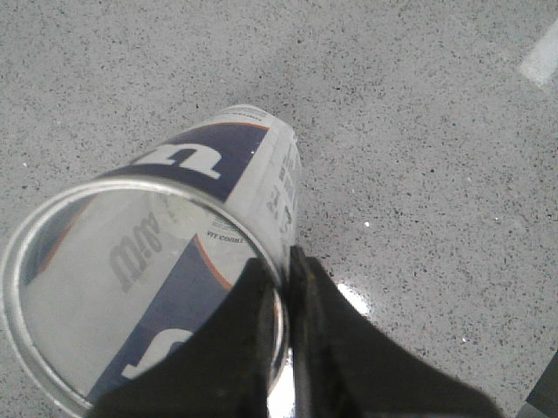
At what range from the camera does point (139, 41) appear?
334 millimetres

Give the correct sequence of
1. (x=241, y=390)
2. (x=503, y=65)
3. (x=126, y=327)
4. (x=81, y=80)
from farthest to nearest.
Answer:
(x=503, y=65)
(x=81, y=80)
(x=126, y=327)
(x=241, y=390)

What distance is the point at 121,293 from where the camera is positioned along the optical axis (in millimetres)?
162

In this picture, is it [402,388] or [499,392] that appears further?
[499,392]

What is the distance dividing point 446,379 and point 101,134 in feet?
0.995

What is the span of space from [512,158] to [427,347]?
0.522ft

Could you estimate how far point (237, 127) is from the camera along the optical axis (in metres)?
0.177

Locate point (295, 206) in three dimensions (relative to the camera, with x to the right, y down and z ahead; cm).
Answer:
(0.6, 0.7, 17.2)

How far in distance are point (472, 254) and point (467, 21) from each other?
19.4cm

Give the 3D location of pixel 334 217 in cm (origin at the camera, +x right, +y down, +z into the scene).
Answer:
(4.0, 2.0, 31.5)

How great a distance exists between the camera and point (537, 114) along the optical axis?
0.346 metres

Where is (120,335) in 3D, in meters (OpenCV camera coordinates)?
(-0.057, 0.052, 0.154)

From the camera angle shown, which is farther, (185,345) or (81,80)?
(81,80)

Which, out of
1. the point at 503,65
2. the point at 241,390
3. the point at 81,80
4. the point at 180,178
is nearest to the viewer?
the point at 241,390

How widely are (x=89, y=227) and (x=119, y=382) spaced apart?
5.4cm

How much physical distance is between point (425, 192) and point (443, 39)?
13.1 cm

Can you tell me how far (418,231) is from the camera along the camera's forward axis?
318 mm

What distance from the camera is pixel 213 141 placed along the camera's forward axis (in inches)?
6.03

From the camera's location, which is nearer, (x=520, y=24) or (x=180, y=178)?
(x=180, y=178)

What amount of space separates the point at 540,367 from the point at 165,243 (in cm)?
28.0

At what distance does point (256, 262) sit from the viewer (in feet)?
0.391

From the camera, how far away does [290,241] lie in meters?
0.144

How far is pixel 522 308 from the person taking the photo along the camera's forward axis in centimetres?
31.1
